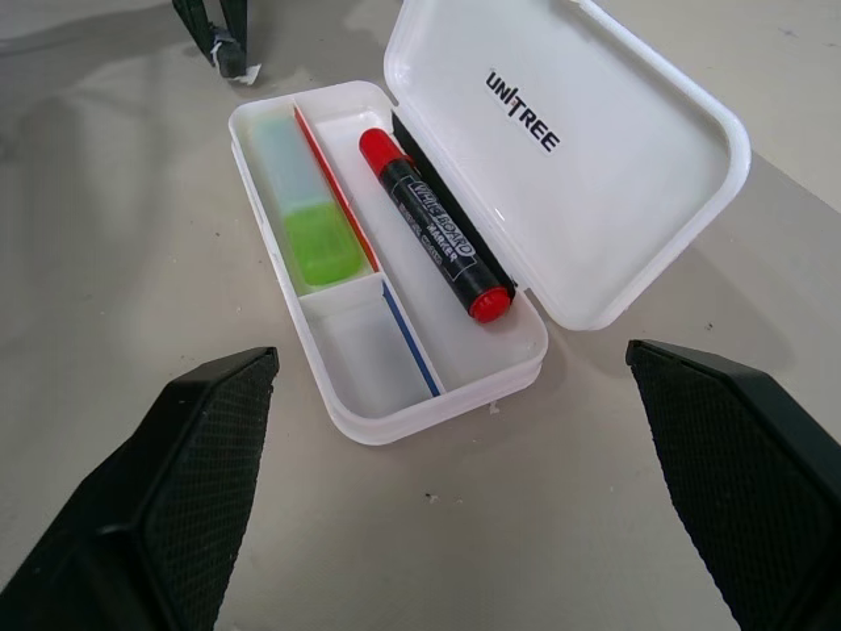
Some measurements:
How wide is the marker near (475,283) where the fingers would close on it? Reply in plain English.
16 mm wide.
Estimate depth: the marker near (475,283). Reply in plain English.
202 mm, roughly.
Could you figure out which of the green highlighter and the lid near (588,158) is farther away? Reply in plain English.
The green highlighter, I'd say.
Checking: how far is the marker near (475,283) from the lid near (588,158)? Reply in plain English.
The distance is about 61 mm.
